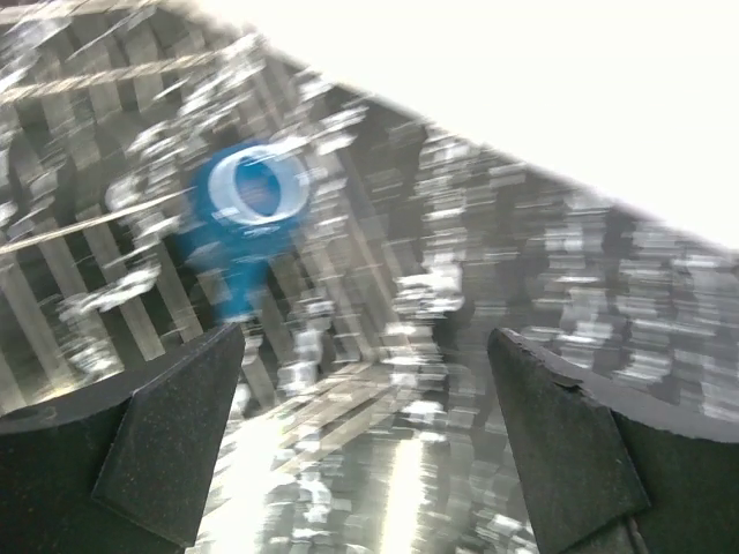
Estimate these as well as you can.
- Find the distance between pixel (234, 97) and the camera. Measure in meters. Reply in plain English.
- Looks like 0.429 metres.
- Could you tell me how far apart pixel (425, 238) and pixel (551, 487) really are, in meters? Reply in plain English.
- roughly 0.398 metres
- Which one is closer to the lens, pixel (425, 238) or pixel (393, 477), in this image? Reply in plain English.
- Pixel (393, 477) is nearer.
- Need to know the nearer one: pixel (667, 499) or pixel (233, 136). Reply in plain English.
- Pixel (667, 499) is closer.
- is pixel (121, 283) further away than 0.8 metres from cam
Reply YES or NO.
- NO
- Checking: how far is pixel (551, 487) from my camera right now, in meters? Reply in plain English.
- I'd say 0.101 metres.
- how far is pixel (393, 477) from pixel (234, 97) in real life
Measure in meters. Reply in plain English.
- I get 0.392 metres.
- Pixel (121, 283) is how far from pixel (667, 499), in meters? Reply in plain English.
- Roughly 0.386 metres in a straight line.
